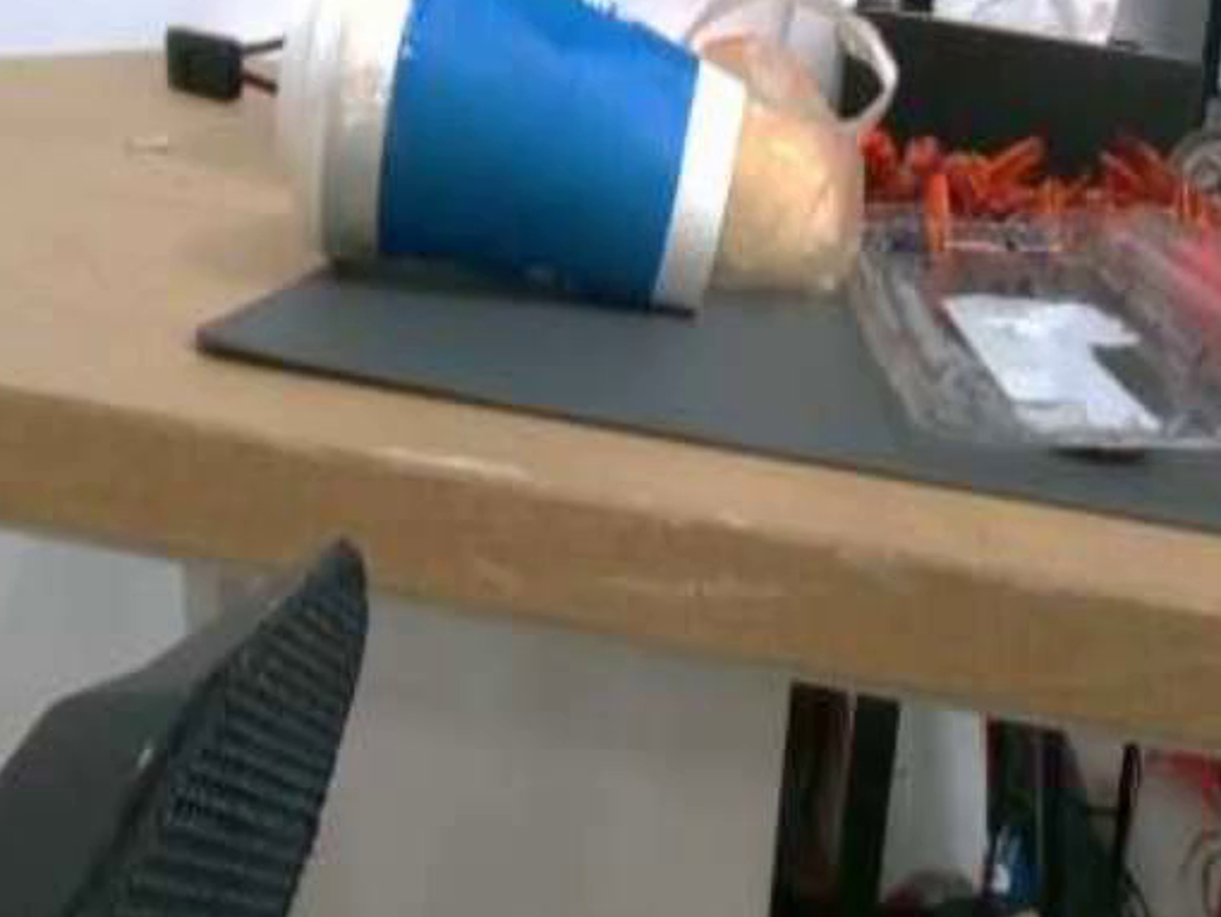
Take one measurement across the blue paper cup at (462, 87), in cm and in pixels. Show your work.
Actual size ≈ 12.3 cm
Edges: (286, 51), (736, 144)
Apparent size = √((736 − 286)² + (144 − 51)²) = 460 px
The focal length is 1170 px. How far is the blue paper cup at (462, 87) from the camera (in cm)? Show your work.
Depth = focal length × actual size ÷ apparent size = 1170 × 12.3 ÷ 460 = 31.3 cm
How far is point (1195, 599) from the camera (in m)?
0.223
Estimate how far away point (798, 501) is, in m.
0.237
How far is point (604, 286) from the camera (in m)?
0.338
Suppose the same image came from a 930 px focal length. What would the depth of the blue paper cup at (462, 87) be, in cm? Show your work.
Depth = focal length × actual size ÷ apparent size = 930 × 12.3 ÷ 460 = 24.9 cm
